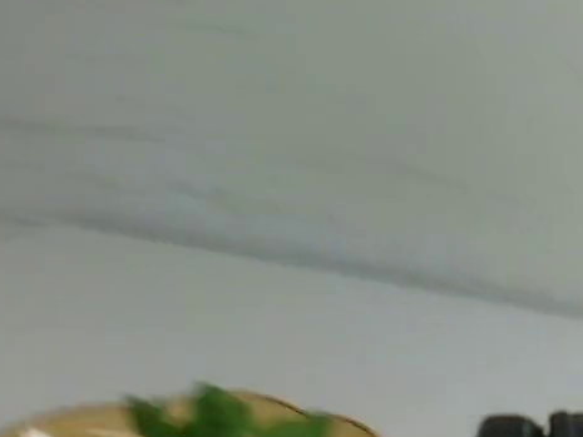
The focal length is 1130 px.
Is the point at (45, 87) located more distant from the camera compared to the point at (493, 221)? yes
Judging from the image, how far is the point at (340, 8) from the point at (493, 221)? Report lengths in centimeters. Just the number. 12.4
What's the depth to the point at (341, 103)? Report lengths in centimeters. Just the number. 54.9
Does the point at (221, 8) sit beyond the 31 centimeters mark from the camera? yes
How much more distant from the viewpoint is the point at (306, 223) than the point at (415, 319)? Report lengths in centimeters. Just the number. 10.5
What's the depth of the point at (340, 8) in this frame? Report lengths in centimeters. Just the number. 54.1
